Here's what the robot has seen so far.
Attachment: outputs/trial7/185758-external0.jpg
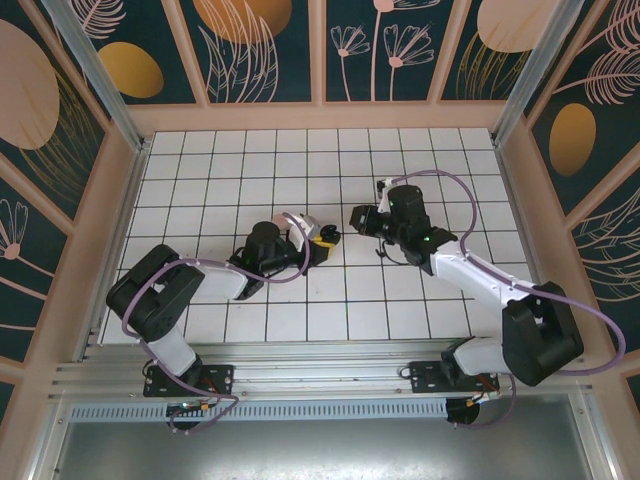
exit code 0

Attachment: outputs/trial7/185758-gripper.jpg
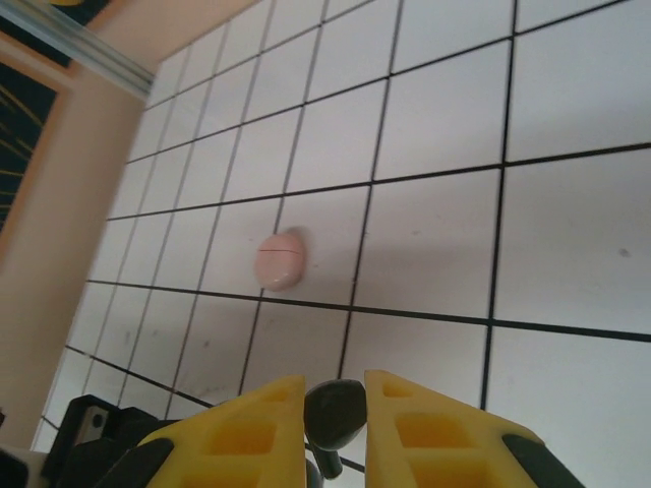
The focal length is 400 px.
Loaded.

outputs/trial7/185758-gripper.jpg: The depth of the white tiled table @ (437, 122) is 30 centimeters.
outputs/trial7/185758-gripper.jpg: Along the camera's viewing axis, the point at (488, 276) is 24 centimeters out.
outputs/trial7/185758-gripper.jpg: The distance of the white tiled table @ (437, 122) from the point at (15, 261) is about 65 centimeters.
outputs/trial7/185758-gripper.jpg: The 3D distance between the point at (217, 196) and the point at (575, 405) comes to 38 centimeters.
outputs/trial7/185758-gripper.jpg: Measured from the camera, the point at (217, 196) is 46 centimeters away.
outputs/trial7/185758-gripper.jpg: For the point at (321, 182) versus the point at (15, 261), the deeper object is the point at (15, 261).
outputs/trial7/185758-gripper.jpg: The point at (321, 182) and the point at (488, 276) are 17 centimeters apart.
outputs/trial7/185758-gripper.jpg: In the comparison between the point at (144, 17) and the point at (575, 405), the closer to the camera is the point at (575, 405).
